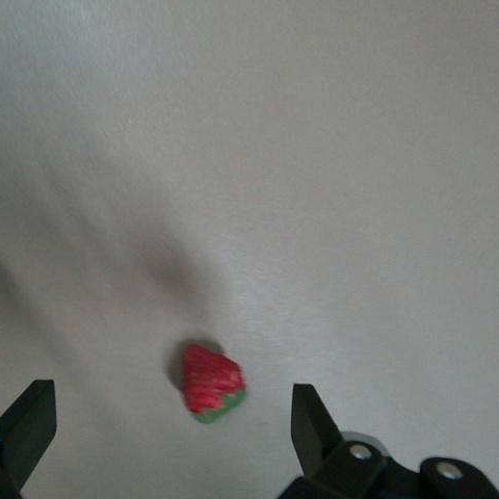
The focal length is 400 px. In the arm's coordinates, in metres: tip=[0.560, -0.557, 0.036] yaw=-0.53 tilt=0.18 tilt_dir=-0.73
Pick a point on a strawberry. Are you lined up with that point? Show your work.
Strawberry: pixel (213, 385)
Where the gripper would land: (164, 365)
Gap right in the image ~ 0.019 m
Gap up in the image ~ -0.001 m
Image right, in the arm's axes = (cos(yaw), sin(yaw)) = (cos(-0.53), sin(-0.53)) = (0.863, -0.506)
Image up, in the arm's axes = (-sin(yaw), cos(yaw)) = (0.506, 0.863)
Move = gap right * image right + gap up * image up = 0.019 * (0.863, -0.506) + (-0.001) * (0.506, 0.863) = (0.016, -0.010) m
Target = tip + move = (0.560, -0.557) + (0.016, -0.010) = (0.576, -0.567) m
Length of the move = sqrt(0.016**2 + (-0.010)**2) = 0.019 m
Lined up (within 0.02 m)? 0.019 < 0.02, so yes
